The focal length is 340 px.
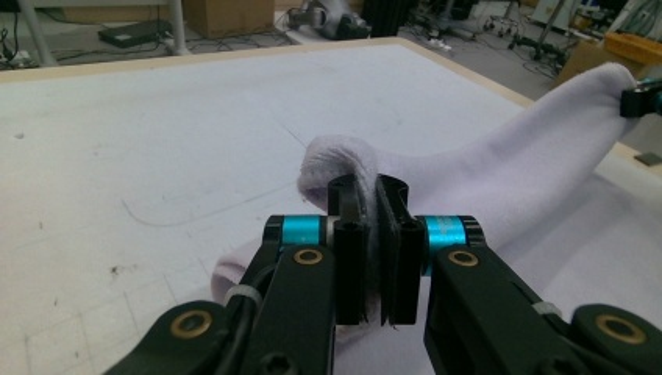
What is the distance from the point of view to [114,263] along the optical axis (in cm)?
18.4

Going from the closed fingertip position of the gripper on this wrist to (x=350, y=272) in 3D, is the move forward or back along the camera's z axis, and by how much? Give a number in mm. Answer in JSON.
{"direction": "back", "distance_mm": 34}

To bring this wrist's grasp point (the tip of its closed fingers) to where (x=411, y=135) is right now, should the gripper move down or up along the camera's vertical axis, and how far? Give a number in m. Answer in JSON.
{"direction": "up", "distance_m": 0.061}

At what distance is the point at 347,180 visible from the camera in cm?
10.3

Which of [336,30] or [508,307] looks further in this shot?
[336,30]

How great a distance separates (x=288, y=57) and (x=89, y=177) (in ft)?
0.970

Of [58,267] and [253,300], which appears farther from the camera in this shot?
[58,267]

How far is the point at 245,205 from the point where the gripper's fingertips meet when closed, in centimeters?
13.9

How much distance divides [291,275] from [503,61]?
3372 mm

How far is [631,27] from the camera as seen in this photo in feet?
9.009

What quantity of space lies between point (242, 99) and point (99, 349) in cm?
25.4

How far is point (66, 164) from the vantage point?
0.769 feet

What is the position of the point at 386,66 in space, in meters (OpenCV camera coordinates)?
(0.079, -0.175, 0.488)

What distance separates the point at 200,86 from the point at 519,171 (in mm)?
305

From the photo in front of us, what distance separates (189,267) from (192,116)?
0.543 feet

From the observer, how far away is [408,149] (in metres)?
0.326

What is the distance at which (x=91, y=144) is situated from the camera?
0.836 ft

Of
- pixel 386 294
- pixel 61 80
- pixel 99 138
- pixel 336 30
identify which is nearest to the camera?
pixel 386 294

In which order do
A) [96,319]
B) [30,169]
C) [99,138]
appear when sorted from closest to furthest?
[96,319] < [30,169] < [99,138]

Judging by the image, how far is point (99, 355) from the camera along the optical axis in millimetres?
150

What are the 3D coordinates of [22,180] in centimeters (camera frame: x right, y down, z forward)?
(-19.9, -0.5, 21.7)

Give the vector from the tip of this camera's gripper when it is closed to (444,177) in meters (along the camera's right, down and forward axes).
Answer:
(0.060, -0.014, 0.096)

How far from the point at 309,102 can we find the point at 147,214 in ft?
0.680

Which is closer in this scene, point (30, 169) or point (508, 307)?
point (508, 307)

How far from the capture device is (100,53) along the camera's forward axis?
177.4 cm

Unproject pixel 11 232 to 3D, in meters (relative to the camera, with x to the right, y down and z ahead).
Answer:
(-0.179, 0.025, 0.188)

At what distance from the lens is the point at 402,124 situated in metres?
0.362
